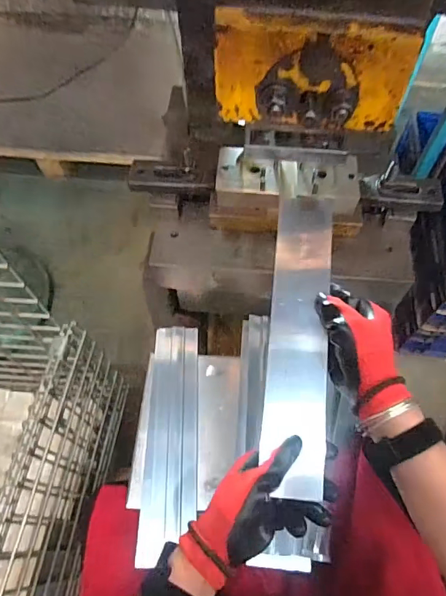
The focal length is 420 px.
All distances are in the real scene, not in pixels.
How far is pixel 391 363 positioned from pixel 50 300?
1129 millimetres

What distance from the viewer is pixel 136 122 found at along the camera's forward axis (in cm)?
141.5

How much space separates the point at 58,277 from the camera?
4.380ft

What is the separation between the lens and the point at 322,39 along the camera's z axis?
13.63 inches

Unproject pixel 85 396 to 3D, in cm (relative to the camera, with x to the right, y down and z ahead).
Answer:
(-26.8, 19.4, 84.2)

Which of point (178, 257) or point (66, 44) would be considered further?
point (66, 44)

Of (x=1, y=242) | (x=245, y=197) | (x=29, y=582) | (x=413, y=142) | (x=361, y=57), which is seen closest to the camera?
(x=361, y=57)

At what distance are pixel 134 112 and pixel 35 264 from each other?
56.9 cm

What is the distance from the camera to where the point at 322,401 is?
1.335 feet

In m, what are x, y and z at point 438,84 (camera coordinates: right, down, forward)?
(0.838, -0.824, 1.642)

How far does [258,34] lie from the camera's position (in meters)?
0.35

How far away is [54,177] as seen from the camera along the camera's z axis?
4.954 feet

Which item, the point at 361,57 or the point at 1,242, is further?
the point at 1,242

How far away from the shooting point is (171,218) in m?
0.60

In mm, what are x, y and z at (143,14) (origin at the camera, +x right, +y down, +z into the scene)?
(-216, -784, 1252)

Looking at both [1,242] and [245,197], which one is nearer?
[245,197]

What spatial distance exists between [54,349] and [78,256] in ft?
2.23

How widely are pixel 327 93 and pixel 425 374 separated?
0.97m

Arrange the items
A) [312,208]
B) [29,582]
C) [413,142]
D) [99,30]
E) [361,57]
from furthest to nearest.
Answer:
[99,30] > [413,142] > [29,582] > [312,208] > [361,57]

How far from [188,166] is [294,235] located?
7.13 inches

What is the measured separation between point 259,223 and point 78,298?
0.88m

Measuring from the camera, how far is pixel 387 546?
47.1 cm

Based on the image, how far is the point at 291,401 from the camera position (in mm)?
415
